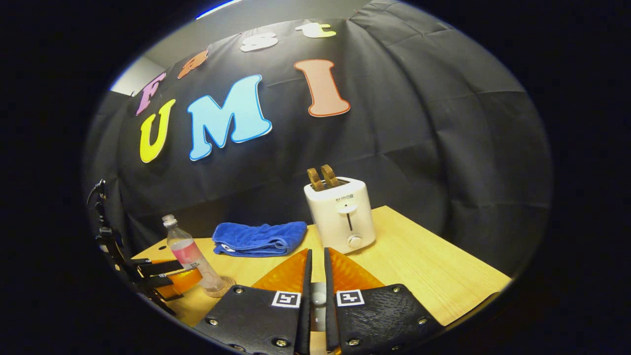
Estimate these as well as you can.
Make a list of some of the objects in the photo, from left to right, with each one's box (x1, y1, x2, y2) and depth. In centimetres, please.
1. blue letter M: [187, 74, 272, 161]; 45.8 cm
2. blue towel: [212, 222, 307, 257]; 44.1 cm
3. white toaster: [304, 177, 376, 253]; 30.1 cm

